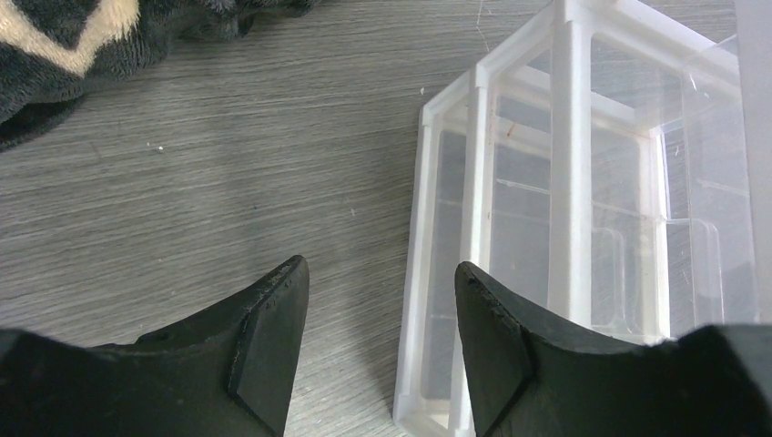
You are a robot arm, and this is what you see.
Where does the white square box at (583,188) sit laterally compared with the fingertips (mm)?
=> 83 mm to the right.
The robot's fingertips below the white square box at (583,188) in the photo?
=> Yes.
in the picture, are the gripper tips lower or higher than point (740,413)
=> Higher.
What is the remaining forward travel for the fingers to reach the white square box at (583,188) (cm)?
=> 3 cm.
